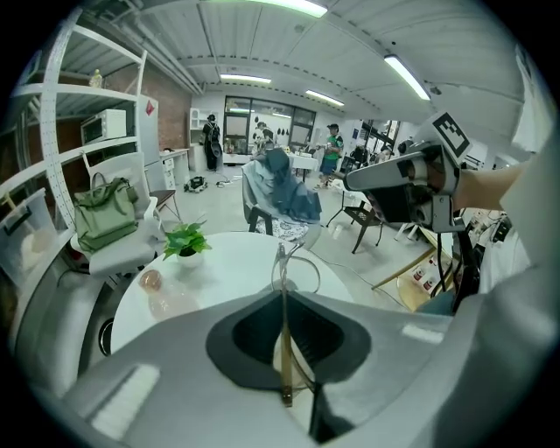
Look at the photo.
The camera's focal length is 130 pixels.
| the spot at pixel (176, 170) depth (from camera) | 2.15m |
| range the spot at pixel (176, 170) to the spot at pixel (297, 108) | 4.29m |
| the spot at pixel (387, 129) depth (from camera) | 4.51m |
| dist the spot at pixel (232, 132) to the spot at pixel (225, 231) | 4.15m |
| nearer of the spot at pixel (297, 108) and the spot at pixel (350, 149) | the spot at pixel (297, 108) |
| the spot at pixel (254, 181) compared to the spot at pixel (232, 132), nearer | the spot at pixel (254, 181) |
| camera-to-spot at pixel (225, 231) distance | 1.38m |
